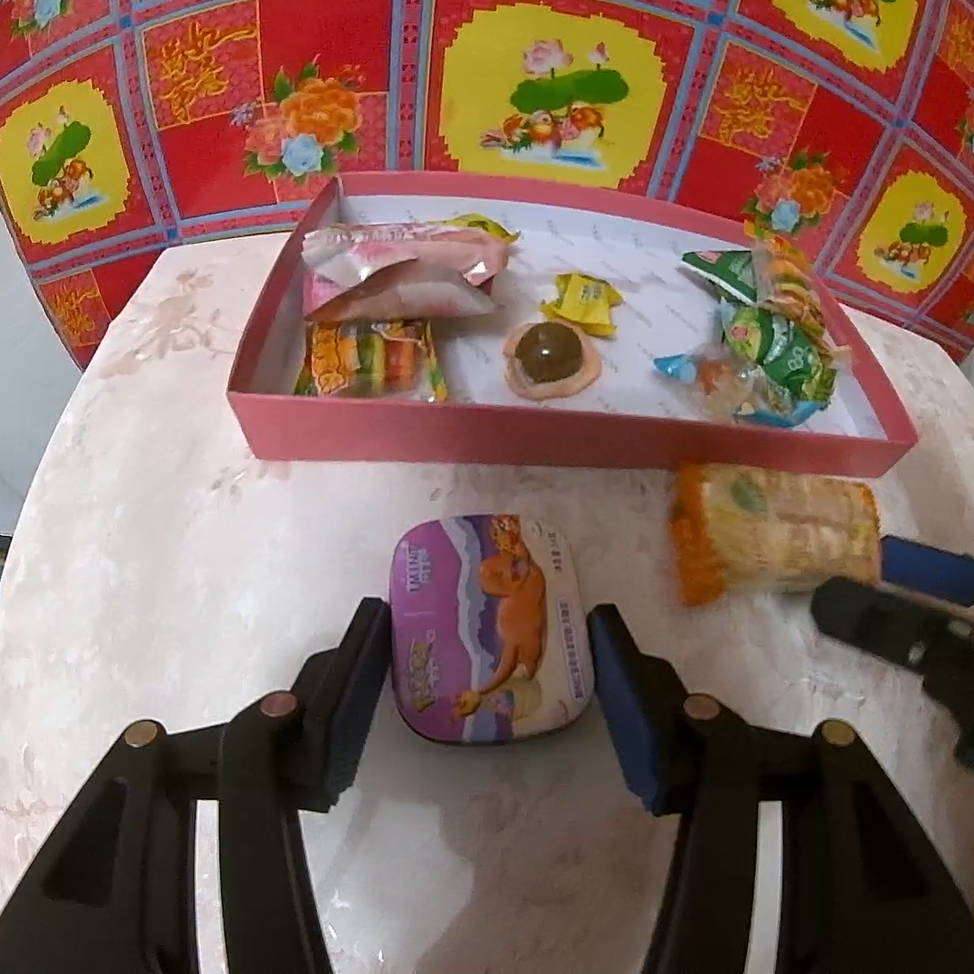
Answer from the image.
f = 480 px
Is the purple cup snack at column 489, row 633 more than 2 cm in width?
yes
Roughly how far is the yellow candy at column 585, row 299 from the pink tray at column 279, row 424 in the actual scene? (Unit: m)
Straight-line distance, the yellow candy at column 585, row 299 to the pink tray at column 279, row 424: 0.129 m.
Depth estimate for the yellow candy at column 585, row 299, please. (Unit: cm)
The yellow candy at column 585, row 299 has a depth from the camera of 18.6 cm.
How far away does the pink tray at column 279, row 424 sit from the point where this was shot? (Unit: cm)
The estimated depth of the pink tray at column 279, row 424 from the camera is 13.4 cm.
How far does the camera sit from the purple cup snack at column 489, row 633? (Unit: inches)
The purple cup snack at column 489, row 633 sits 4.3 in from the camera.
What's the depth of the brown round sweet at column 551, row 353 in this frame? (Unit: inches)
The range from the camera to the brown round sweet at column 551, row 353 is 6.9 in.
